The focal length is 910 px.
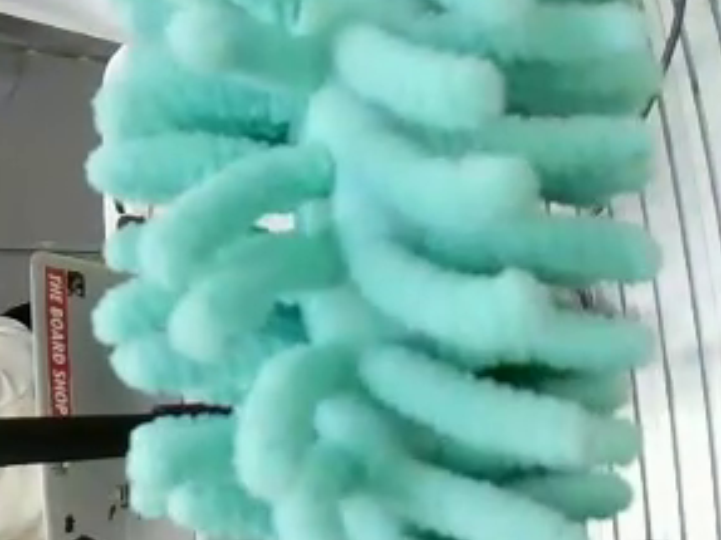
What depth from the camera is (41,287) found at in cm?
82.8

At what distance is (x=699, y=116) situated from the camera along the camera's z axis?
1.874 feet

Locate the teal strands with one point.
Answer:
(383, 174)

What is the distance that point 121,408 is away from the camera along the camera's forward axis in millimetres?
852

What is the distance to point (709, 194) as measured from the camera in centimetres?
56.6

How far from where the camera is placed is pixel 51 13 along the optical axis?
1.602ft

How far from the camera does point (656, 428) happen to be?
0.60 meters

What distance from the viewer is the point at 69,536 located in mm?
791

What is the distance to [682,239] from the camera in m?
0.58
